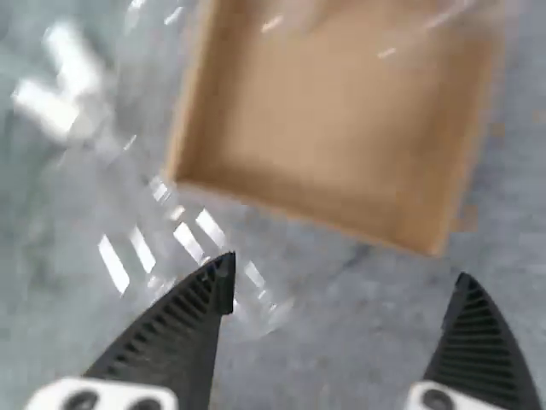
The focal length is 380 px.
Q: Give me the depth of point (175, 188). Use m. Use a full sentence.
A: Point (175, 188) sits 0.254 m from the camera.
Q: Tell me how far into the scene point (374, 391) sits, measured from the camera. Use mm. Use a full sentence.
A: The range from the camera to point (374, 391) is 275 mm.
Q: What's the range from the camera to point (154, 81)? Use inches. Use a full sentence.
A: The distance between the lens and point (154, 81) is 9.8 in.
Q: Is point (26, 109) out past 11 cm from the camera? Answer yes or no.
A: Yes.
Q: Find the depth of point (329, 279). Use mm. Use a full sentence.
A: Relative to the camera, point (329, 279) sits at a depth of 265 mm.
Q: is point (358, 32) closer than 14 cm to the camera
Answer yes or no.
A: No.
